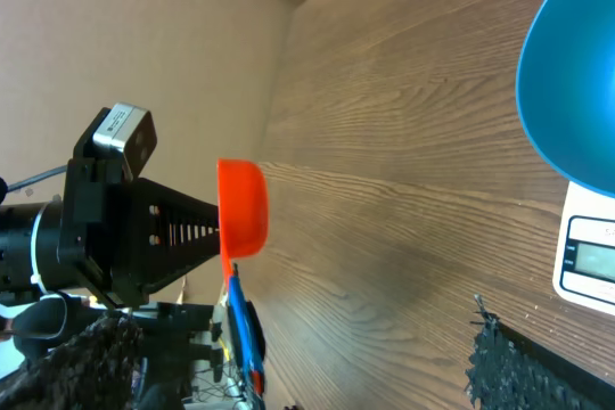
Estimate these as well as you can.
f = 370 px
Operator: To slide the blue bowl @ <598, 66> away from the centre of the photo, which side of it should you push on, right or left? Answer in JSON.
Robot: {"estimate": "left"}
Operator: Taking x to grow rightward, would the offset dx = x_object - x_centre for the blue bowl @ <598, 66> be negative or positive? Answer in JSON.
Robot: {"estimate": "positive"}
